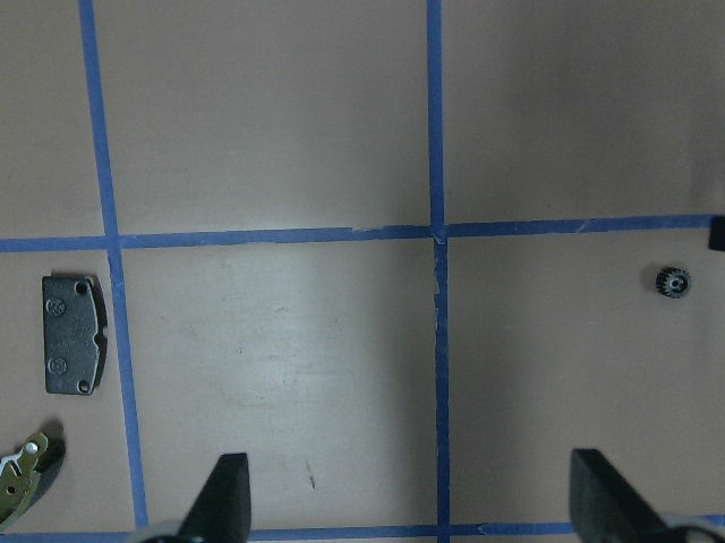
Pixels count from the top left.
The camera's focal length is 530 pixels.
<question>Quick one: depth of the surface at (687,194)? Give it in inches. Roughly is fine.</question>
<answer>15</answer>
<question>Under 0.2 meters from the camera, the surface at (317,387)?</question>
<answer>no</answer>
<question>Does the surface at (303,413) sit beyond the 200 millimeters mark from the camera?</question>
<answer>yes</answer>
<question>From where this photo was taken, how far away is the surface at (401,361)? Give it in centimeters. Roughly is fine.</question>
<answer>40</answer>
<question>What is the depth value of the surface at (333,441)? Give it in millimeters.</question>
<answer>410</answer>
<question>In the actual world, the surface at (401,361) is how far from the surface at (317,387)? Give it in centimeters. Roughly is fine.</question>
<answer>7</answer>
